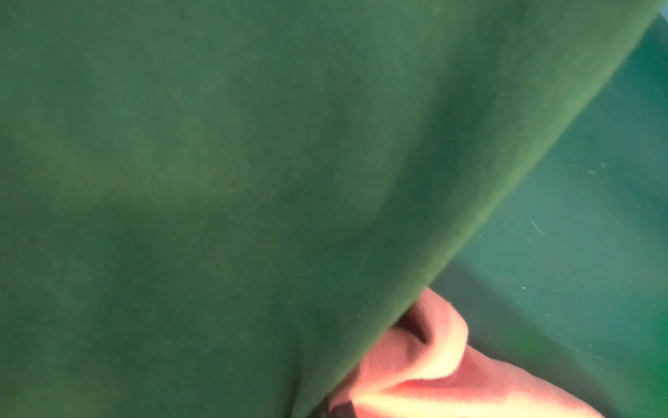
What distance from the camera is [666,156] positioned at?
0.198 m

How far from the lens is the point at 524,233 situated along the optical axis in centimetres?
16.8

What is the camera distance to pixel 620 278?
0.200 meters

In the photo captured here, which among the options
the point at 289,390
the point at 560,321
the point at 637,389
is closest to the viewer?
the point at 289,390

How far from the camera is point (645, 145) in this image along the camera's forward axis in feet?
0.621

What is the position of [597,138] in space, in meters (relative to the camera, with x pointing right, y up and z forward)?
(0.158, 0.040, 0.176)

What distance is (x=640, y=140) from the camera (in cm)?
18.7

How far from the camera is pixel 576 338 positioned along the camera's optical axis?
0.638ft

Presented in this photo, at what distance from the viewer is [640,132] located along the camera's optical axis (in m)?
0.186

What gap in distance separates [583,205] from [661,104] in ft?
0.275

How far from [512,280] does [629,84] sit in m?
0.132

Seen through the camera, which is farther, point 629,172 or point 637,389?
point 637,389

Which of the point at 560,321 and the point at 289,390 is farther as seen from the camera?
the point at 560,321

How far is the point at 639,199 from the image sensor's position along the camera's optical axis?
0.640 feet

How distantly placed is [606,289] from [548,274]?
57 mm

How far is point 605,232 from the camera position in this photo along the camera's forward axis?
18.9 centimetres

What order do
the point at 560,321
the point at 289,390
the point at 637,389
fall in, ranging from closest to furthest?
the point at 289,390 → the point at 560,321 → the point at 637,389

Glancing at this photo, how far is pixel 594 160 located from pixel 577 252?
0.053 metres

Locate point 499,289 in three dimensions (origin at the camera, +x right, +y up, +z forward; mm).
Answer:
(96, -43, 168)

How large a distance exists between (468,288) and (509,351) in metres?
0.054

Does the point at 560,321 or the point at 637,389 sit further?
the point at 637,389

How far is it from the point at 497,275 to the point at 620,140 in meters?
0.113

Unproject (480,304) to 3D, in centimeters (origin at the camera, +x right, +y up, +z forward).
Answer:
(8.3, -5.1, 16.5)
